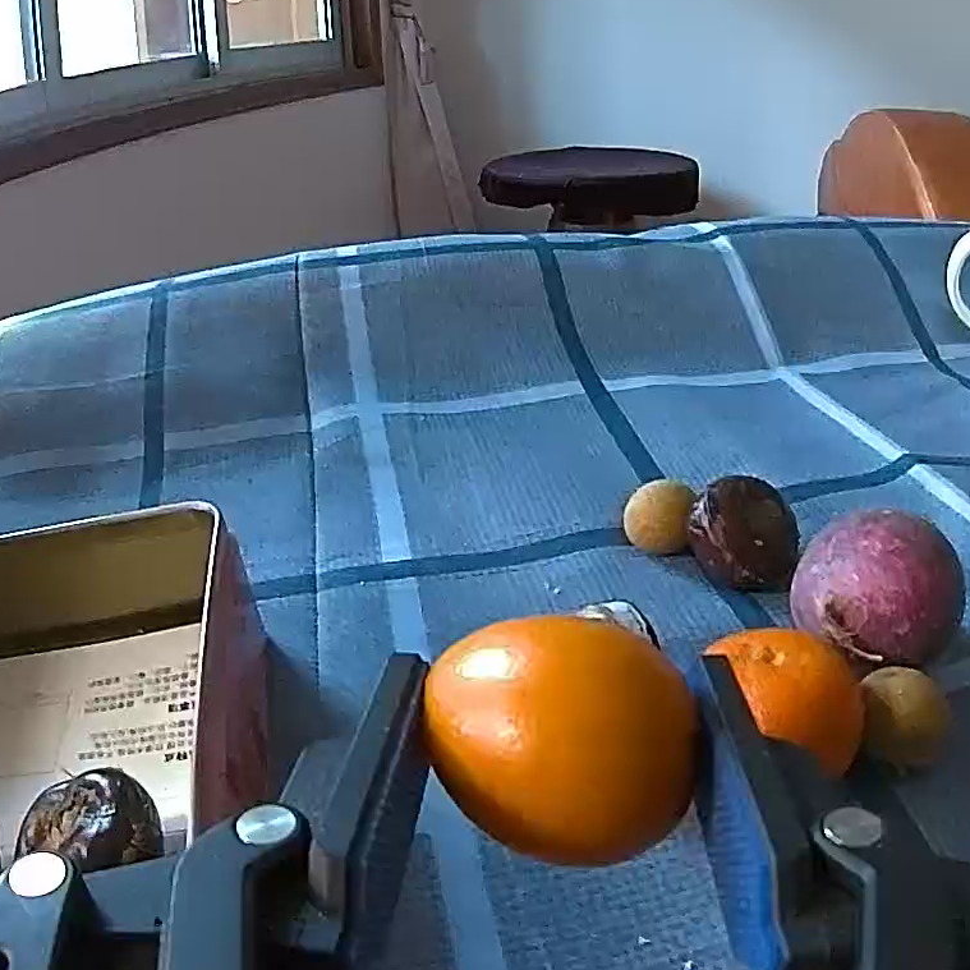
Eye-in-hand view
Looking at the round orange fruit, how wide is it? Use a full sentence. To fit around the round orange fruit, the fingers should spread 1.4 in.
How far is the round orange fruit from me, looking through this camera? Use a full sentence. The camera sees the round orange fruit at a depth of 3.6 in.
